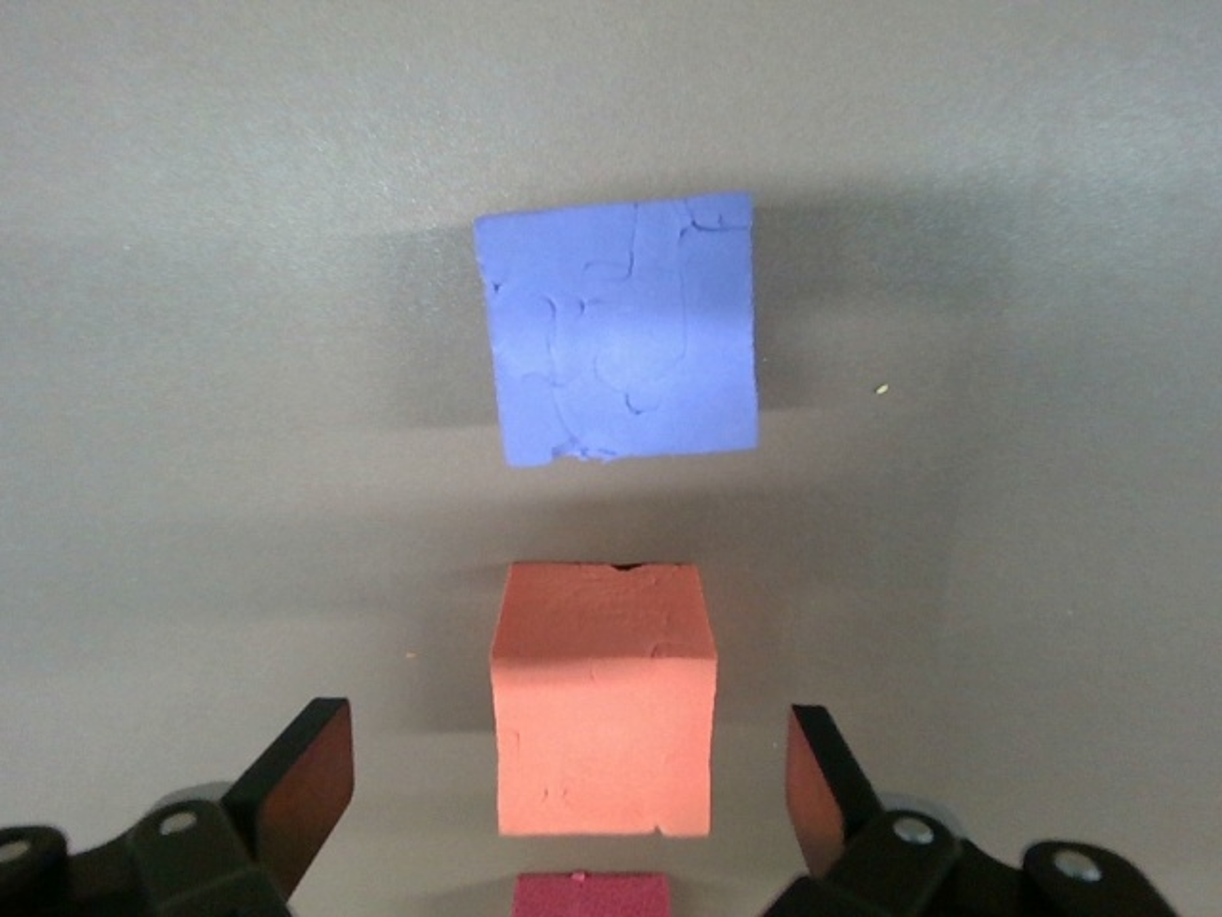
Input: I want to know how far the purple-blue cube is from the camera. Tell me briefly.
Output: The purple-blue cube lies at roughly 0.170m from the camera.
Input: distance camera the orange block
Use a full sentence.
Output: In camera coordinates, the orange block has a depth of 0.201m.
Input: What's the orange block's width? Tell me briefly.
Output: Edge to edge, the orange block spans 0.060m.
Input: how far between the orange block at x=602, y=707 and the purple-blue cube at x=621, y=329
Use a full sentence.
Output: The distance from the orange block to the purple-blue cube is 0.102m.
